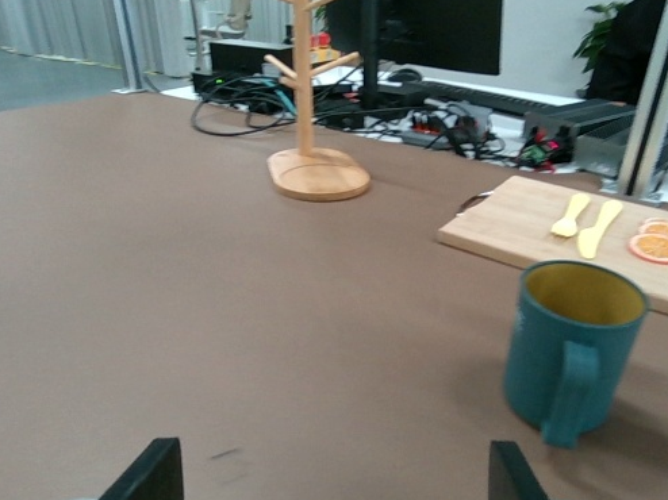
the cup at x=574, y=349 to the spot at x=222, y=119 straight line (cm) = 95
closer to camera (the spot at x=222, y=119 vs the cup at x=574, y=349) = cup at x=574, y=349
the spot at x=395, y=264 or the spot at x=177, y=314 in front = spot at x=177, y=314
depth difference (the spot at x=426, y=270 farther than the spot at x=33, y=343) (cm) = 11
camera-to-spot at x=498, y=392 distance (cm) = 39
the spot at x=191, y=356 observed depth (cm) = 43
